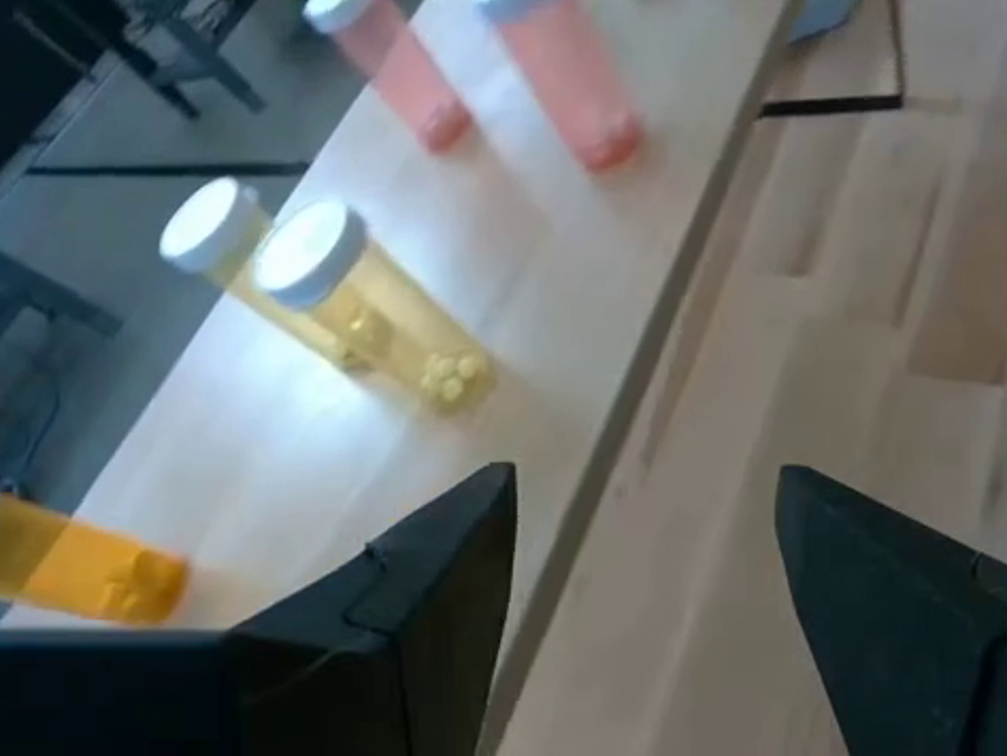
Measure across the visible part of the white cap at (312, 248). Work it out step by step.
Actual size ≈ 2.5 cm
Edges: (275, 298), (345, 204)
Apparent size = √((345 - 275)² + (298 - 204)²) = 117 px
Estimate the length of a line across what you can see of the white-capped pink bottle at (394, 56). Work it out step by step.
Actual size ≈ 2.1 cm
Edges: (371, 78), (416, 36)
Apparent size = √((416 - 371)² + (78 - 36)²) = 62 px
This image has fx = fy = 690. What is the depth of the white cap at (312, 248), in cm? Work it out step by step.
Distance from the camera = focal length × actual size / apparent size = 690 × 2.5 / 117 = 14.7 cm
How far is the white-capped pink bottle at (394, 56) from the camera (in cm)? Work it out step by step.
Distance from the camera = focal length × actual size / apparent size = 690 × 2.1 / 62 = 23.4 cm
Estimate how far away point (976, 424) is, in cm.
26.8
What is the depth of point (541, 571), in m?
0.153
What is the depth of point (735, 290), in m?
0.350
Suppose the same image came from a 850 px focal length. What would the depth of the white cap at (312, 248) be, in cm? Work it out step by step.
Distance from the camera = focal length × actual size / apparent size = 850 × 2.5 / 117 = 18.2 cm
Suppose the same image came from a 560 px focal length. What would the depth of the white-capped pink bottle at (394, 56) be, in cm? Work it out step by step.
Distance from the camera = focal length × actual size / apparent size = 560 × 2.1 / 62 = 19.0 cm
